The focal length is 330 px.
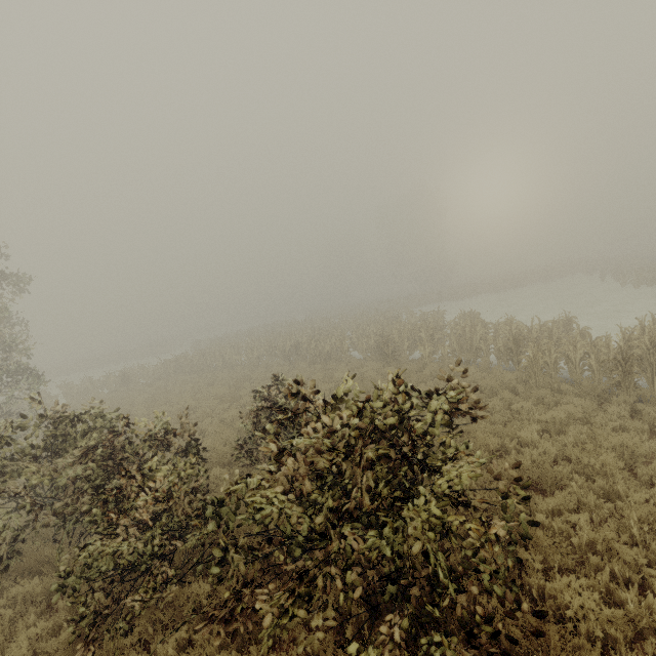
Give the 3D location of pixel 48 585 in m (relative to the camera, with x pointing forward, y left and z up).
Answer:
(6.44, 5.48, -5.06)

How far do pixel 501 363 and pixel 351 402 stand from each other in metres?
12.9

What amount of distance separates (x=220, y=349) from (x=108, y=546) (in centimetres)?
2436

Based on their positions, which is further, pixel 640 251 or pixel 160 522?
pixel 640 251

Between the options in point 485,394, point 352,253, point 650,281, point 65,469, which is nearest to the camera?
point 65,469

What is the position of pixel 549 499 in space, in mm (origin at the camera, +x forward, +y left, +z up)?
(6000, -4059, -3141)

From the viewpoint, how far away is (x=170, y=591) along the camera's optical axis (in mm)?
5168

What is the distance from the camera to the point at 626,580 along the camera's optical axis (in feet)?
15.3

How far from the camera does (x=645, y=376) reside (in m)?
9.72

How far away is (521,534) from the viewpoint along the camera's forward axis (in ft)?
13.4

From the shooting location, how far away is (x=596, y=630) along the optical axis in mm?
3902

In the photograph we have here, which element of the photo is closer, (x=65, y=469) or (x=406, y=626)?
(x=406, y=626)

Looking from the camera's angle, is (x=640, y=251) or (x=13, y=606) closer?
(x=13, y=606)

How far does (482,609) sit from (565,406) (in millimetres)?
7084

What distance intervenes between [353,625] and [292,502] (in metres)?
2.34

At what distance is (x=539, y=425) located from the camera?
8375 mm

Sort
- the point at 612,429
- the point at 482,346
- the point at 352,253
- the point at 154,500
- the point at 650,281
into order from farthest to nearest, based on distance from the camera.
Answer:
1. the point at 352,253
2. the point at 650,281
3. the point at 482,346
4. the point at 612,429
5. the point at 154,500

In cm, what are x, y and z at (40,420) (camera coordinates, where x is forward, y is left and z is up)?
(665, 583, -188)

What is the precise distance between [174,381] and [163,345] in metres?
28.3
